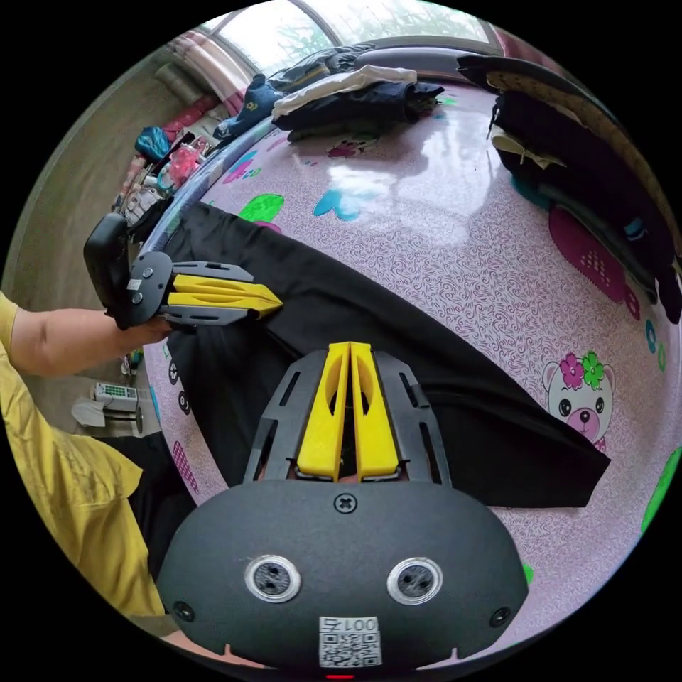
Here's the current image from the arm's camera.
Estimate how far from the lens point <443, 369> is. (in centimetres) Approximately 15.7 centimetres.
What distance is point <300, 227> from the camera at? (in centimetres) Approximately 26.8 centimetres.
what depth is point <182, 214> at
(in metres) Approximately 0.573 metres.
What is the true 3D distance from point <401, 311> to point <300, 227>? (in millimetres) Approximately 210 millimetres.
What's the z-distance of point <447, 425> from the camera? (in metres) Approximately 0.145 metres.
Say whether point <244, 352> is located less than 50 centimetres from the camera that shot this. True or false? True.
